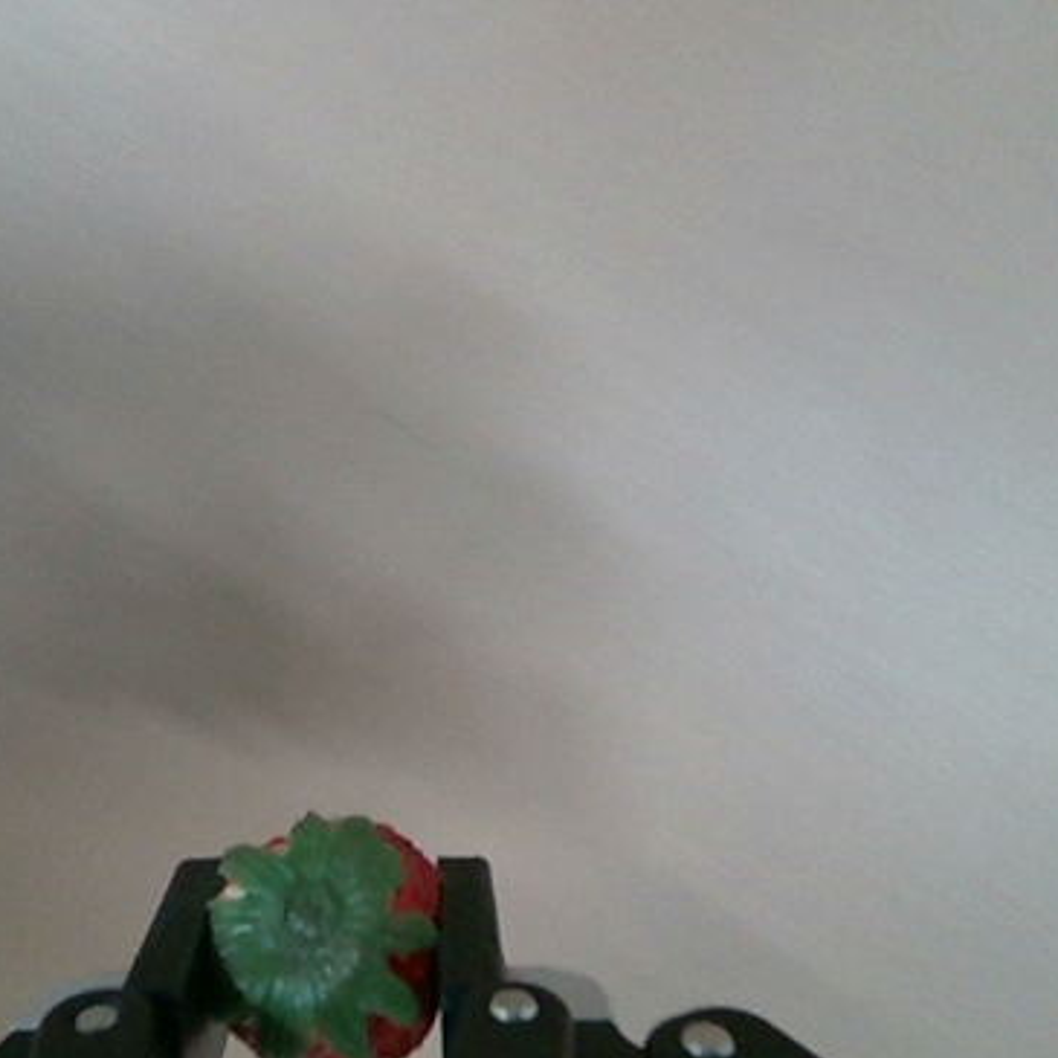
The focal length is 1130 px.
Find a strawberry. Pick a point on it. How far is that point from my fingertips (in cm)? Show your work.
Where the fingertips would meet: at (333, 920), depth ≈ 16.4 cm
Strawberry: at (326, 911), depth ≈ 13.8 cm
Forward = object depth - fingertip depth = 13.8 - 16.4 = -2.6 cm
Right of the fingertips ≈ 0.1 cm
Down from the fingertips ≈ -1.1 cm
Distance = √(forward² + right² + down²) = √((-2.6)² + 0.1² + (-1.1)²) = 2.8 cm
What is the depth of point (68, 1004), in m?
0.12
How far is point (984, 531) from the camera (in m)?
0.22
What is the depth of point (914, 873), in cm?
22.9
